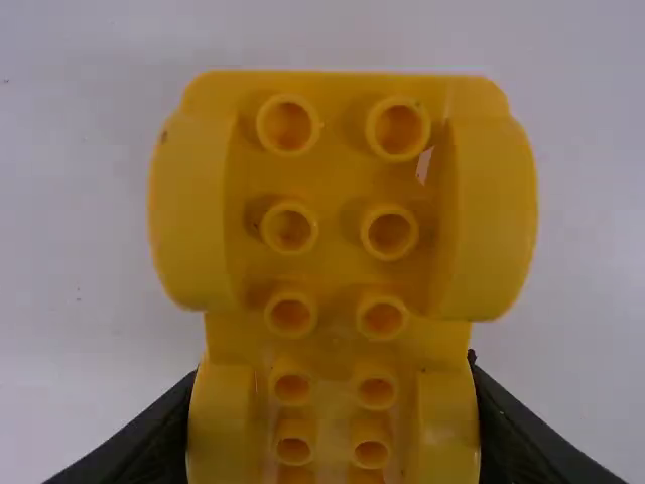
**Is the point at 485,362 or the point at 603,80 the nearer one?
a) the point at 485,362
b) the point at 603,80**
b)

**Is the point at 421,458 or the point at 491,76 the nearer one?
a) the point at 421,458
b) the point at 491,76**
a)

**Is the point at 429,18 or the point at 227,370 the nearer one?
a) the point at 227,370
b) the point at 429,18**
a)

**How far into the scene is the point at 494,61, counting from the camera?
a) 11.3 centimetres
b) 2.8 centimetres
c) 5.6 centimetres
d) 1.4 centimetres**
a)

